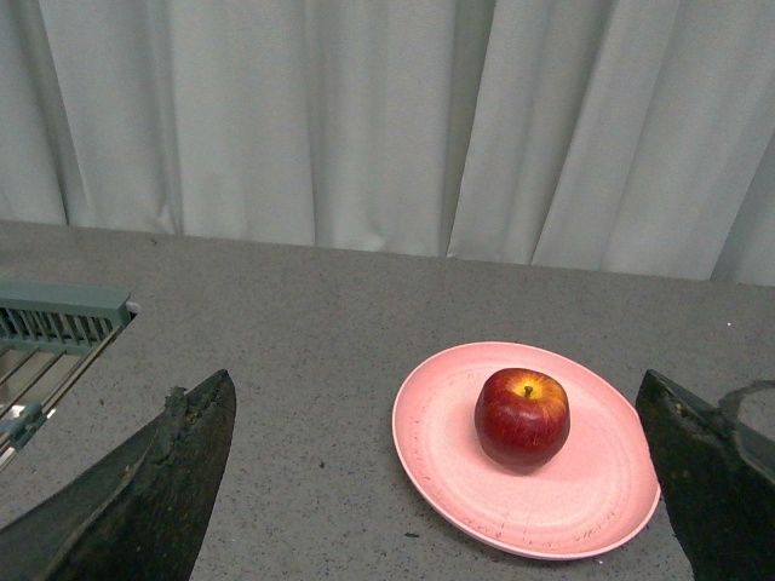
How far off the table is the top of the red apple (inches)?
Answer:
3.2 inches
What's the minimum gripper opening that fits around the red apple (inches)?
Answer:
2.9 inches
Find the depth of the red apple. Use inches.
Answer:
14.6 inches
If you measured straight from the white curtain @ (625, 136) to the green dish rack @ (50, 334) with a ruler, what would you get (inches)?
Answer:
30.8 inches
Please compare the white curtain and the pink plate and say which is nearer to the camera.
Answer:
The pink plate
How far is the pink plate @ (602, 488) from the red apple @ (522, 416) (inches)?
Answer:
4.1 inches
